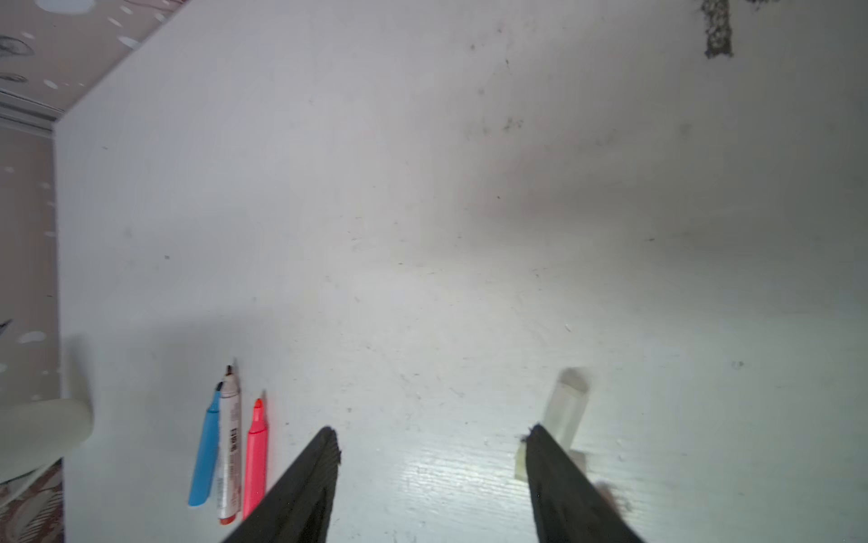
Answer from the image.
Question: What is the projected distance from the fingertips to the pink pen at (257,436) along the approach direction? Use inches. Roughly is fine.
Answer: Roughly 4 inches.

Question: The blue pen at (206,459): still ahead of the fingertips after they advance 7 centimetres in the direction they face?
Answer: yes

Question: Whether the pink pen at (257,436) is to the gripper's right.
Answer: no

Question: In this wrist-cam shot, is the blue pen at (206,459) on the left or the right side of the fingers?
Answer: Left, that's it.

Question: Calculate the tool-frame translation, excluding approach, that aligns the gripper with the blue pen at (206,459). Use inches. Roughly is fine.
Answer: Shift 9 inches to the left and 8 inches down.

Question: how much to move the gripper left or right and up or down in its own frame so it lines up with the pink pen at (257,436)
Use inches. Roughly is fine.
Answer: In the gripper frame, pointing the fingers straight at the pink pen at (257,436) calls for a shift of 6 inches to the left and 6 inches down.

